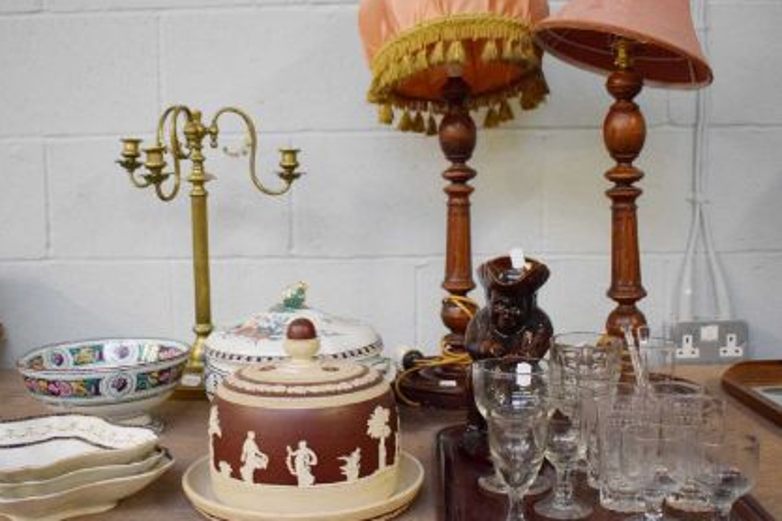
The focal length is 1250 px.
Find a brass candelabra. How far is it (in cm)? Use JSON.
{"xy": [156, 177], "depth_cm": 203.5}
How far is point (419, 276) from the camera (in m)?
2.35
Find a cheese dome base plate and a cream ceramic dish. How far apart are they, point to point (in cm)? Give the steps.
Cheese dome base plate: at (300, 520), depth ≈ 150.7 cm
Cream ceramic dish: at (51, 501), depth ≈ 152.7 cm
Difference in the image plane ≈ 30.5 cm
Depth difference = 152.7 - 150.7 = 2.0 cm
Straight-line distance = √(difference in the image plane² + depth difference²) = √(30.5² + 2.0²) = 30.6 cm
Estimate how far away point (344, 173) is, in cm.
233.5
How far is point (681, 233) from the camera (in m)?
2.32
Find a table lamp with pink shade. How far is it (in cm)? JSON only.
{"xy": [631, 57], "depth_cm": 192.5}
